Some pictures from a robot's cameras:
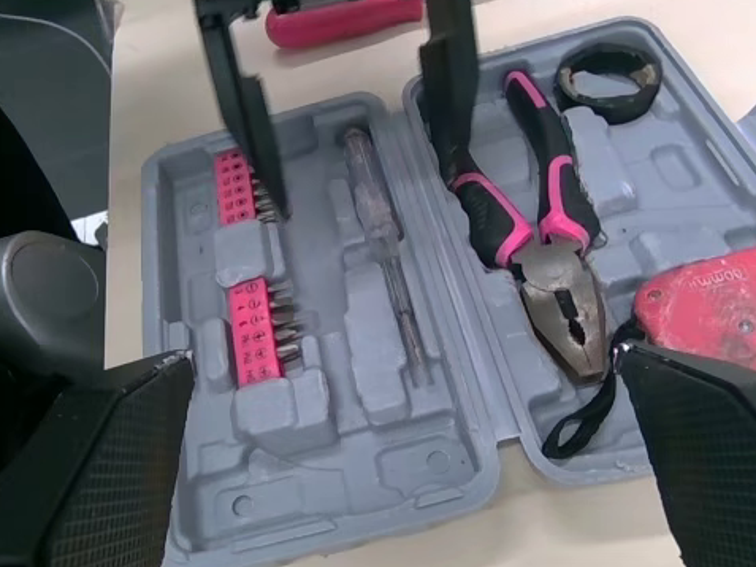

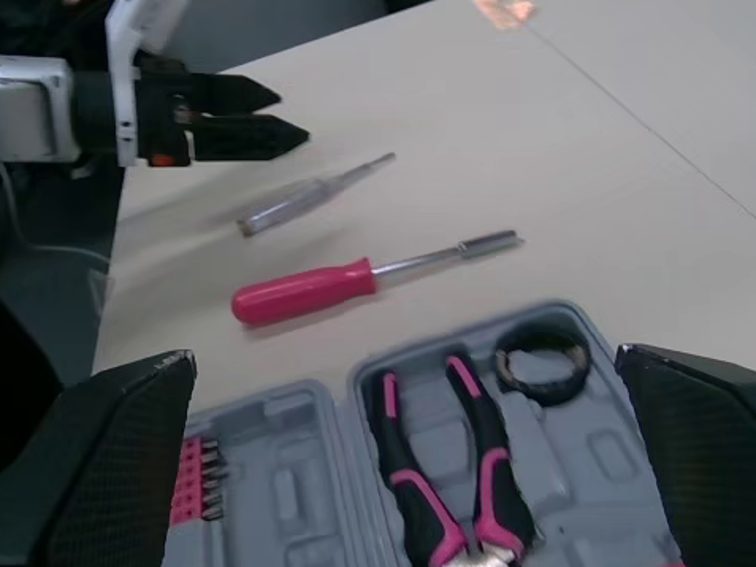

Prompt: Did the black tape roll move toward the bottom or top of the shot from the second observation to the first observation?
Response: top

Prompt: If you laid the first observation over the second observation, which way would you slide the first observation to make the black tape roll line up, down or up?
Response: down

